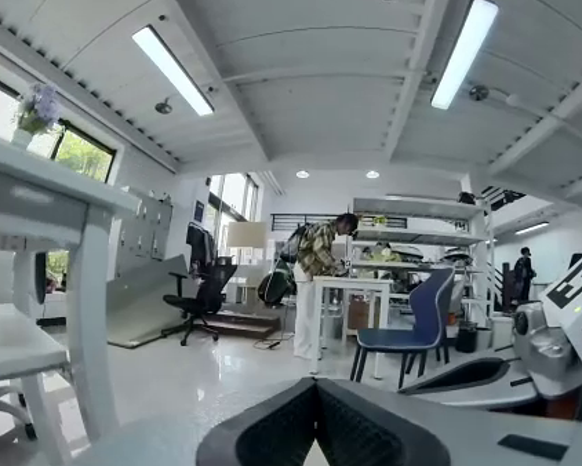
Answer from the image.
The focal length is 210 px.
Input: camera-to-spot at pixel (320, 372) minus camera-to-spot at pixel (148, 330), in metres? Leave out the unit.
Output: -0.54
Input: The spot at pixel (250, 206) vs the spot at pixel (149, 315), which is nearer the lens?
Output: spot at pixel (149, 315)
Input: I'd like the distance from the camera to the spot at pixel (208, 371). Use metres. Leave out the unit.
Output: 1.31
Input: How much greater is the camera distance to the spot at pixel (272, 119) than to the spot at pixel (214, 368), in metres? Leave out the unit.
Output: 1.48
